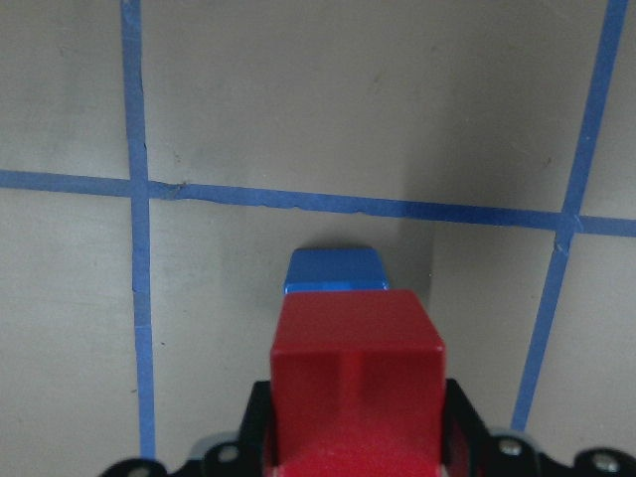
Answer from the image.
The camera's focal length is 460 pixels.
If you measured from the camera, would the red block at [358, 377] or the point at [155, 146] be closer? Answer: The red block at [358, 377]
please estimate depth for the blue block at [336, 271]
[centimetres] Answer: 22.6 cm
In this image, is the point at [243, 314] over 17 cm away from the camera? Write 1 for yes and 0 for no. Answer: 1
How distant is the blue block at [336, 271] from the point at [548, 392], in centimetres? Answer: 16.6 cm
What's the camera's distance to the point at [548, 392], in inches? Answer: 11.2 in
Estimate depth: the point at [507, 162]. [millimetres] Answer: 244 mm
